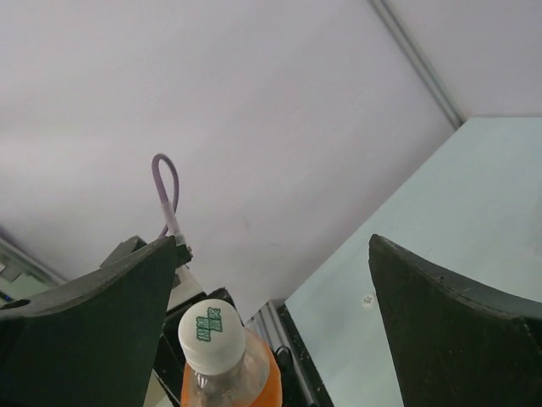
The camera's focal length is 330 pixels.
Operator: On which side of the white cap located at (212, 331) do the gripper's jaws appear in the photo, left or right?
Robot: right
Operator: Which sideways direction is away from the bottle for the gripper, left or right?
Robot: right
